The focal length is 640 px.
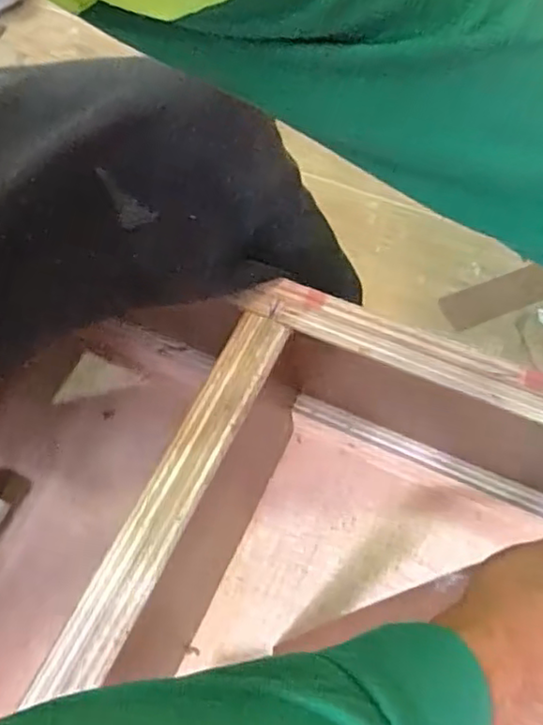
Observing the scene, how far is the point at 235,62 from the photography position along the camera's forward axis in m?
0.24

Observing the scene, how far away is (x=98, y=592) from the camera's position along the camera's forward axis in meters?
0.37

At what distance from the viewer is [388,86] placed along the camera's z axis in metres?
0.25

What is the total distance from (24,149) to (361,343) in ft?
0.78

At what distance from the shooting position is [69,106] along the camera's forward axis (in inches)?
14.15

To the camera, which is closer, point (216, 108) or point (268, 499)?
point (216, 108)

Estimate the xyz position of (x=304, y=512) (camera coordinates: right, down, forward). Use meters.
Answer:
(0.027, 0.121, 0.529)

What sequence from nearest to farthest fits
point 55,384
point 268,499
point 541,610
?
point 541,610
point 268,499
point 55,384

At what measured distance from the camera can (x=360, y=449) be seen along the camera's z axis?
52.4 cm

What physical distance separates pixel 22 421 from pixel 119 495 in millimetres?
115

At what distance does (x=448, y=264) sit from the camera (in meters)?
0.89

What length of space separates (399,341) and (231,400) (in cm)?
11.7

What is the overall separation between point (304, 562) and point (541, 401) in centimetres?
22.4

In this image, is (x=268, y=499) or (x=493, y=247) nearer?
(x=268, y=499)

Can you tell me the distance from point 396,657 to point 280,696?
48 mm

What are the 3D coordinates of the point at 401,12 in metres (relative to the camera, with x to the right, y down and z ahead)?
(0.049, -0.130, 0.231)

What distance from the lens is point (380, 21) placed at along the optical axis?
0.762ft

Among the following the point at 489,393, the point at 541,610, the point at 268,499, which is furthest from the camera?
the point at 268,499

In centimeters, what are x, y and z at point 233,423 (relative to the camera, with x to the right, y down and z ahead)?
(-2.4, 3.8, 40.9)

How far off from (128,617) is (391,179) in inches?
10.70

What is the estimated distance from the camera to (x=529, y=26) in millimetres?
238

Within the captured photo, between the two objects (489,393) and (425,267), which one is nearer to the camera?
(489,393)

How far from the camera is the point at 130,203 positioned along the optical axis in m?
0.38
